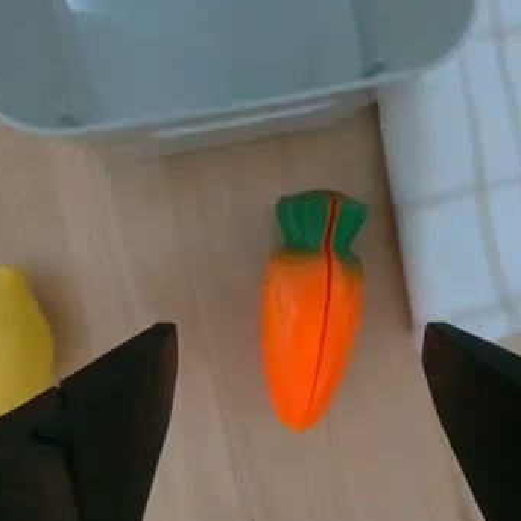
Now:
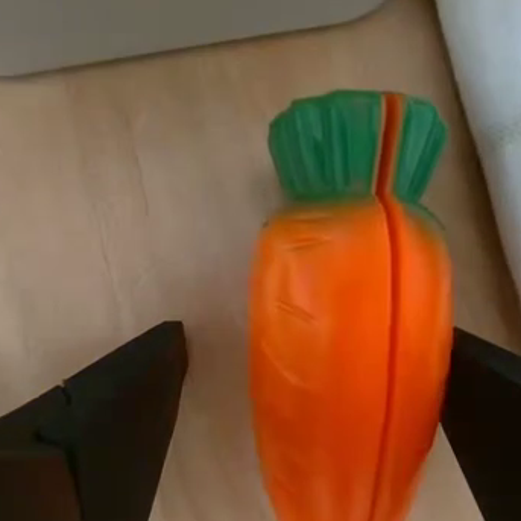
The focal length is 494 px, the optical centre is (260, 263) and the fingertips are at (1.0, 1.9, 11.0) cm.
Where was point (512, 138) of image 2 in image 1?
[408, 211]
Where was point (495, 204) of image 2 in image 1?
[400, 242]
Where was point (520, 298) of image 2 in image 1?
[406, 293]
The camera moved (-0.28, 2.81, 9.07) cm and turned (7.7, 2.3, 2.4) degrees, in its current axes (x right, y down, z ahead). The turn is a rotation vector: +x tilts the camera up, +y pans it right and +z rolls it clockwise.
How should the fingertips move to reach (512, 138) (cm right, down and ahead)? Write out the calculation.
Same point in image 1: (408, 211)
Lens distortion: small
With the camera's turn undone = (408, 211) rotated by (-7.7, -2.3, -2.4) degrees = (385, 272)
Parallax in y = 272 - 138 = 134 px
Pixels from centre = 272 - 263 = 9 px
Depth = (focal length * move down - pixels from centre * move ahead) / parallax = (494 * 2.81 - 9 * 9.07) / 134 = (1388.14 - 81.63) / 134 = 1306.51 / 134 = 9.8 cm
Right of the camera = (x - centre x) * depth / focal length = (512 - 260) * 9.8 / 494 = 5.0 cm
Down from the camera = (y - centre y) * depth / focal length = (138 - 263) * 9.8 / 494 = -2.5 cm
Offset = (right, down, depth) - fingertips = (5.0, -2.5, 9.8) - (1.0, 1.9, 11.0) = (4.0, -4.4, -1.2) cm
Between the fingers? no
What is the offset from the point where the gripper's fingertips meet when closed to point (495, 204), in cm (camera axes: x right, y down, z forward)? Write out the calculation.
Same point in image 1: (400, 242)
Lens distortion: small
With the camera's turn undone = (400, 242) rotated by (-7.7, -2.3, -2.4) degrees = (380, 303)
Parallax in x = 380 - 495 = -115 px
Pixels from centre = 380 - 260 = 120 px
Depth = (focal length * move right - pixels from centre * move ahead) / parallax = (494 * (-0.28) - 120 * 9.07) / (-115) = (-138.32 - 1088.4) / (-115) = -1226.72 / (-115) = 10.7 cm
Right of the camera = (x - centre x) * depth / focal length = (495 - 260) * 10.7 / 494 = 5.1 cm
Down from the camera = (y - centre y) * depth / focal length = (204 - 263) * 10.7 / 494 = -1.3 cm
Offset = (right, down, depth) - fingertips = (5.1, -1.3, 10.7) - (1.0, 1.9, 11.0) = (4.1, -3.2, -0.3) cm
Between the fingers? no
